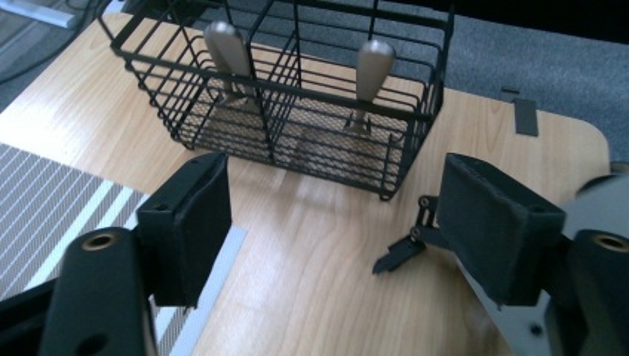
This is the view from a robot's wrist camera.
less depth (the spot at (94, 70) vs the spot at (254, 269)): The spot at (254, 269)
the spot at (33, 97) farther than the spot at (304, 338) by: 11.4 cm
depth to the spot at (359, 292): 25.1 cm
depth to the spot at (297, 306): 24.7 cm
